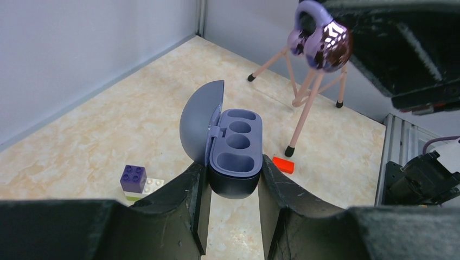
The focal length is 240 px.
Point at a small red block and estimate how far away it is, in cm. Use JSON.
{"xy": [288, 168], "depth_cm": 53.3}
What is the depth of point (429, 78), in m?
0.115
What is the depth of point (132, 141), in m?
0.521
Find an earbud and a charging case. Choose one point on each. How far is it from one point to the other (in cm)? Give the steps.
Earbud: pixel (326, 46), depth: about 8.3 cm
Charging case: pixel (221, 135), depth: about 12.9 cm
Gap across the image: about 5.2 cm
Depth gap = 12.9 - 8.3 = 4.6 cm
Distance = sqrt(gap across the image^2 + depth gap^2) = sqrt(5.2^2 + 4.6^2) = 6.9 cm
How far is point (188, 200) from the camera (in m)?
0.080
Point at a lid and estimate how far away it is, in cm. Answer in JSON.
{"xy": [202, 110], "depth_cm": 11.6}
